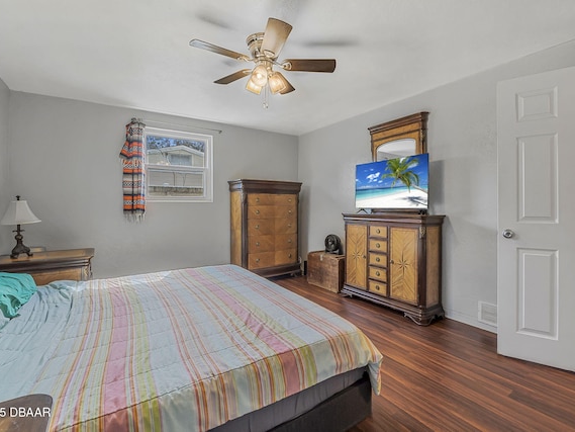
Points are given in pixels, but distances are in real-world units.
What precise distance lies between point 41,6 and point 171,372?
94.5 inches

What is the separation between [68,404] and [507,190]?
2.85 meters

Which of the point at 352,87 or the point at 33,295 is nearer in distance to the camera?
the point at 33,295

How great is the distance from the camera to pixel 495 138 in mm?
2547

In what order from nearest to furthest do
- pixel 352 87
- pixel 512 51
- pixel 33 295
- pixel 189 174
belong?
pixel 33 295 < pixel 512 51 < pixel 352 87 < pixel 189 174

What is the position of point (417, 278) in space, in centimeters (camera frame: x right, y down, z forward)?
(133, 64, 278)

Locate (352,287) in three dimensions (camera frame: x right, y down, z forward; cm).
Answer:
(84, 93, 356)

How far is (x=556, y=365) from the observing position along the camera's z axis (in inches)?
77.0

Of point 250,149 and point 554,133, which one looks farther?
point 250,149

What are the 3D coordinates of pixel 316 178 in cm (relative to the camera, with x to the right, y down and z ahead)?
(50, -64, 471)

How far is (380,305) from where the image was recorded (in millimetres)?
3242

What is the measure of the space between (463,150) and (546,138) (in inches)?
32.1

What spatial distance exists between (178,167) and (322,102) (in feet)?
7.47

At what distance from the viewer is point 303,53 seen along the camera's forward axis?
2316 mm

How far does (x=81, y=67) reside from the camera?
2581mm

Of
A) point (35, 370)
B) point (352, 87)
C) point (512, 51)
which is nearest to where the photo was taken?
point (35, 370)

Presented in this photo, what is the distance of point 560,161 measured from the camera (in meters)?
1.94

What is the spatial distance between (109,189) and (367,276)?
343 centimetres

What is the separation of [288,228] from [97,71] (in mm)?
3053

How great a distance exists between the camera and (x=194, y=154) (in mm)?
4247

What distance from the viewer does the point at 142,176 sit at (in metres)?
3.67

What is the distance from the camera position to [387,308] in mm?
3196
